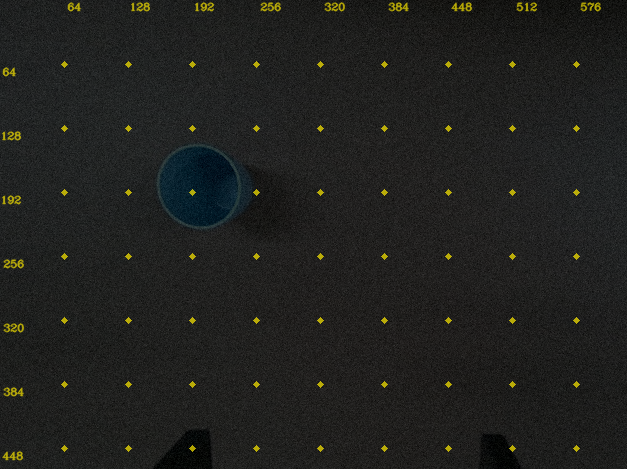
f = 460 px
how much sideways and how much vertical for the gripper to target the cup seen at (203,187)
Left: 0.185 meters, up: 0.117 meters
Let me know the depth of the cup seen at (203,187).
0.517 meters
